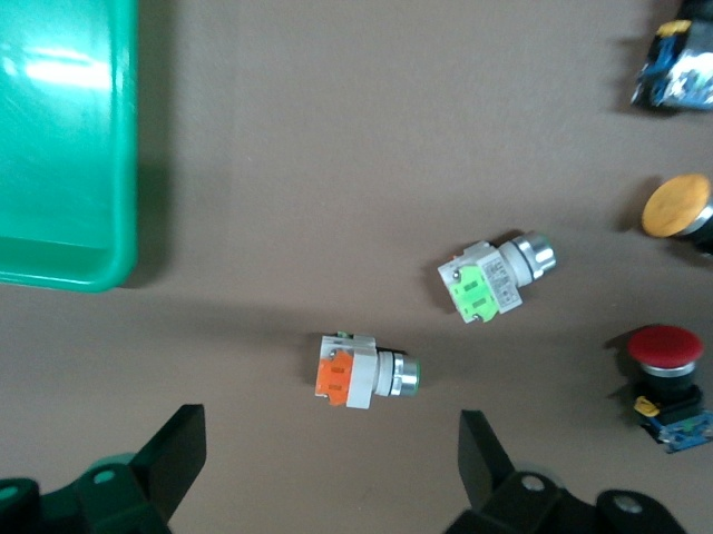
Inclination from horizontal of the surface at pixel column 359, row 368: 7 deg
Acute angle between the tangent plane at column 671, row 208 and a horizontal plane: 82 deg
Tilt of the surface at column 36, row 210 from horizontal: 1 deg
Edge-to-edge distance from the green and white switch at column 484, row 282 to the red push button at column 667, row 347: 0.084 meters
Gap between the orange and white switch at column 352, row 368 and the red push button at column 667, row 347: 0.135 meters
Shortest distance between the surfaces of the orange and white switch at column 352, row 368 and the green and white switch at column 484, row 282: 0.040 meters
